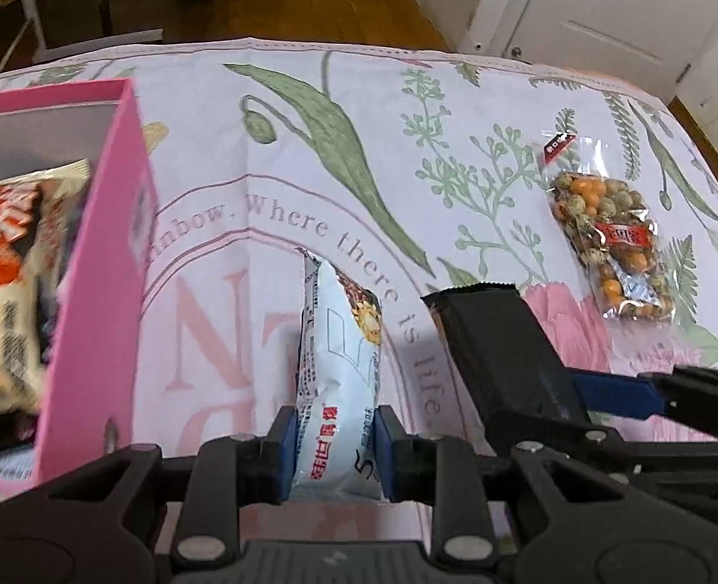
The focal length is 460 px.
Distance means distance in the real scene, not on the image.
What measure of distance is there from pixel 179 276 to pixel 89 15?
4.293ft

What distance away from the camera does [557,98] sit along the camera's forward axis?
17.73 inches

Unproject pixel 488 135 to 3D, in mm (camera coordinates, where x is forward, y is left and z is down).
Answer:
(389, -119, -143)

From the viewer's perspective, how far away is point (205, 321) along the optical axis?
258 millimetres

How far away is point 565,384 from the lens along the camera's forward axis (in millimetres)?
186

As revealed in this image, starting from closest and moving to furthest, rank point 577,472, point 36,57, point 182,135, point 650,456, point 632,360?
point 577,472 < point 650,456 < point 632,360 < point 182,135 < point 36,57

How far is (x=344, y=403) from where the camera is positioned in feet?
0.473

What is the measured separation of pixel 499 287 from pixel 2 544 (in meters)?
0.219

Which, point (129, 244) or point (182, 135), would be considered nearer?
point (129, 244)

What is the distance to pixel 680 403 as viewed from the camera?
16.2cm

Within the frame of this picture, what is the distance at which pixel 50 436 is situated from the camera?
11.7 cm

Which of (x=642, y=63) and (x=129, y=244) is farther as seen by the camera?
(x=642, y=63)

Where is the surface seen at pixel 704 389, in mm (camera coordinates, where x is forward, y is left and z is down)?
(152, -150, 40)

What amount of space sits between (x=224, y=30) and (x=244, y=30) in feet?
0.197

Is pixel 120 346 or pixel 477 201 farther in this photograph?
pixel 477 201

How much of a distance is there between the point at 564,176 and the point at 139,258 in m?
0.333

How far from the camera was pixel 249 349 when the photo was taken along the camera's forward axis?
0.255 metres

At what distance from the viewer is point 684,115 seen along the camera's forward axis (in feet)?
4.602

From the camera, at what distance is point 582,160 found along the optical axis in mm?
400

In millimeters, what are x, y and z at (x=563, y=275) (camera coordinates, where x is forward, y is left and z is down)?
(322, -156, -13)

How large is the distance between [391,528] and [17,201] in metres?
0.265

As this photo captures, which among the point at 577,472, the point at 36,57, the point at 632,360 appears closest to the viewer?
the point at 577,472

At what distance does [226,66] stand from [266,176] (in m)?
0.154
